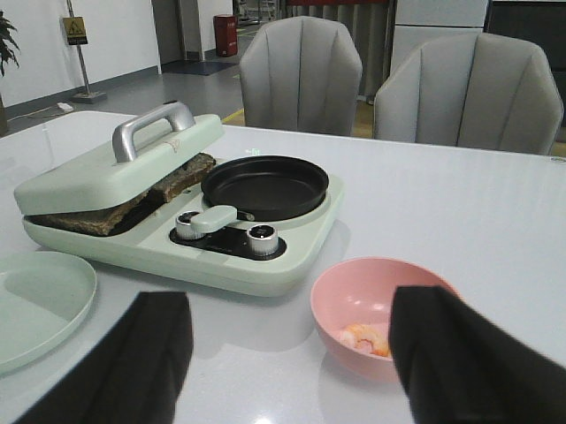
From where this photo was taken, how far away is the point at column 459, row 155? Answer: approx. 33.3 in
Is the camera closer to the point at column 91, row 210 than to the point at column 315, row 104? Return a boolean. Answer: true
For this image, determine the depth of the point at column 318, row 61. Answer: approx. 69.8 in
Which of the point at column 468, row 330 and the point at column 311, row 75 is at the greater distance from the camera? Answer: the point at column 311, row 75
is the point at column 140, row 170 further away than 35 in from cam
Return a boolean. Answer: false
